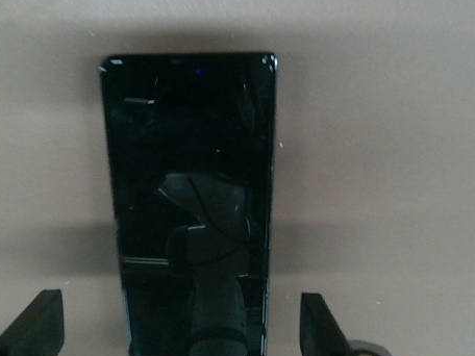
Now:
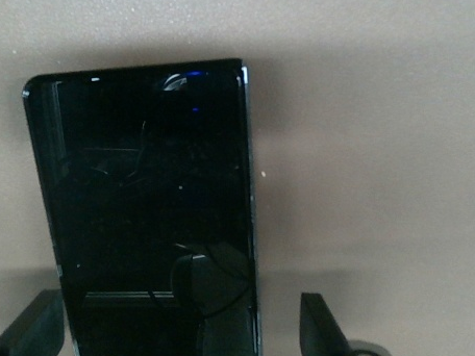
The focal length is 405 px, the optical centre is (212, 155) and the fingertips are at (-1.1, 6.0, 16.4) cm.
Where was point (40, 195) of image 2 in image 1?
[105, 153]
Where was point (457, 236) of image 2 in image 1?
[429, 205]
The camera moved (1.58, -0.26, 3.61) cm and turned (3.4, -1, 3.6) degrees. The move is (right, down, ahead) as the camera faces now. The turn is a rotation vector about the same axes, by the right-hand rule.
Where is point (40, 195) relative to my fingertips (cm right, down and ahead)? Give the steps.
Match in image 1: (105, 153)
Lens distortion: small
Without the rotation = (105, 153) rotated by (-3.4, 1, -3.6) degrees = (113, 183)
Shift in x = 113 − 40 = 73 px
Pixels from centre = 113 − 212 = -99 px
Depth = (focal length × move right − pixels from centre × move ahead) ÷ shift = (405 × 1.58 − (-99) × 3.61) ÷ 73 = (639.9 − (-357.39)) ÷ 73 = 997.29 ÷ 73 = 13.7 cm
Right of the camera = (x − centre x) × depth ÷ focal length = (40 − 212) × 13.7 ÷ 405 = -5.8 cm
Down from the camera = (y − centre y) × depth ÷ focal length = (195 − 155) × 13.7 ÷ 405 = 1.4 cm
From the fingertips = (right, down, depth) − fingertips = (-5.8, 1.4, 13.7) − (-1.1, 6.0, 16.4) = (-4.7, -4.6, -2.7) cm
If I closed now, would that point be between the fingertips? no
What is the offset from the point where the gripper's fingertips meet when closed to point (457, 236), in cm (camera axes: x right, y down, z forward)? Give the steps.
Match in image 1: (429, 205)
Lens distortion: small
Without the rotation = (429, 205) rotated by (-3.4, 1, -3.6) degrees = (444, 216)
Shift in y = 216 − 236 = -20 px
Pixels from centre = 216 − 155 = 61 px
Depth = (focal length × move down − pixels from centre × move ahead) ÷ shift = (405 × (-0.26) − 61 × 3.61) ÷ (-20) = (-105.3 − 220.21) ÷ (-20) = -325.51 ÷ (-20) = 16.3 cm
Right of the camera ≈ 10.1 cm
Down from the camera ≈ 3.3 cm
From the fingertips = (right, down, depth) − fingertips = (10.1, 3.3, 16.3) − (-1.1, 6.0, 16.4) = (11.2, -2.7, -0.1) cm
If I closed now, would that point be between the fingertips? no
